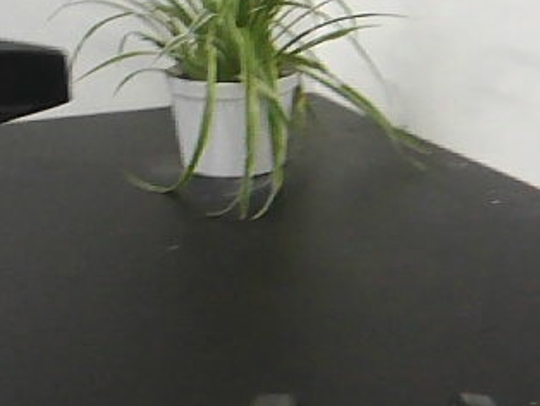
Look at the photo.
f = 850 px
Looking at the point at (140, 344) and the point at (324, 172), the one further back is the point at (324, 172).
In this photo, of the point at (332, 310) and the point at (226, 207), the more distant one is the point at (226, 207).
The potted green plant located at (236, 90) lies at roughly 110 centimetres from the camera.
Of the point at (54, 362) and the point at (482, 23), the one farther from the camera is the point at (482, 23).
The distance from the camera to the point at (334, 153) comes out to 126 centimetres.
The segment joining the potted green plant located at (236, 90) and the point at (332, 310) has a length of 42 centimetres.
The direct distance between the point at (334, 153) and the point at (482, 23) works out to 28 centimetres.
